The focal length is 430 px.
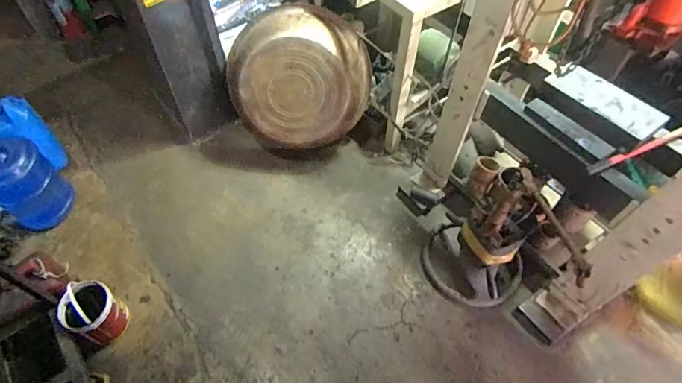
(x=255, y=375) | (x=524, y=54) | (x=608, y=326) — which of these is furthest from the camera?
(x=608, y=326)

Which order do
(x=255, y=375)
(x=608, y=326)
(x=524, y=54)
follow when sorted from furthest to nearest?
1. (x=608, y=326)
2. (x=255, y=375)
3. (x=524, y=54)

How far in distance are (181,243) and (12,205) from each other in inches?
26.69

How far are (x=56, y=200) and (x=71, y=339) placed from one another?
671 mm

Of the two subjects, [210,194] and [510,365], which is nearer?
[510,365]

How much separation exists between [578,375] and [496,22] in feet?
3.968

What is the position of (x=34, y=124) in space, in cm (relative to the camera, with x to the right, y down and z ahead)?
(-130.2, -28.2, 166.6)

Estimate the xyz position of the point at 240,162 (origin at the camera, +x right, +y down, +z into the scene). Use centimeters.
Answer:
(-48.6, -13.8, 199.2)

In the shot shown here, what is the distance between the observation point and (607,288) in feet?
4.853

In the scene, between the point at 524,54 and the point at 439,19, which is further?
the point at 439,19

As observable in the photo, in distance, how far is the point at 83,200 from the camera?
1.806 m

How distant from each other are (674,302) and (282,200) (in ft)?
5.097

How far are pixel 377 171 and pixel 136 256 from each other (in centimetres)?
110.1

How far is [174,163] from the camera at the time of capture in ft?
6.487

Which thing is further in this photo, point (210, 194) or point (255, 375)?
point (210, 194)

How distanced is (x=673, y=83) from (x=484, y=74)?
0.883 meters

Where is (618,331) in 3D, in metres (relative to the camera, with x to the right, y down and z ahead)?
(0.999, 0.506, 1.699)

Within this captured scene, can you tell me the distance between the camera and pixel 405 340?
5.253ft

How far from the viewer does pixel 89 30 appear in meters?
2.350

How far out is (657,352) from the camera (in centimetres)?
167.9

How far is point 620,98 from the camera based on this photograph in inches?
51.90

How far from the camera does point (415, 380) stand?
1.524m

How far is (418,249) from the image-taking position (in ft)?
5.879
